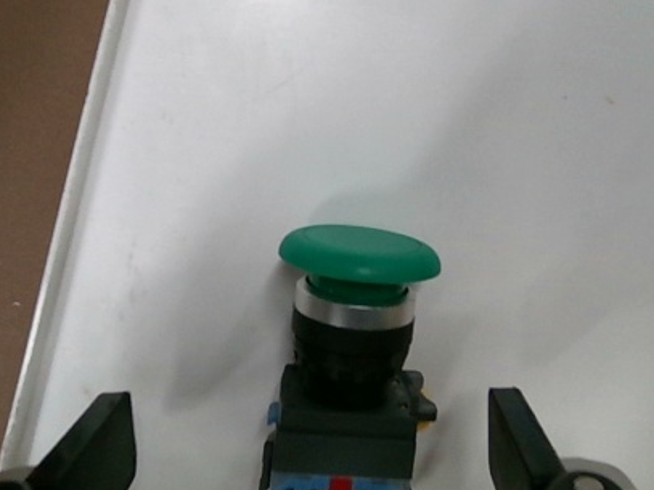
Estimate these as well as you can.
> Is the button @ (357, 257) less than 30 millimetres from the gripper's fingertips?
no
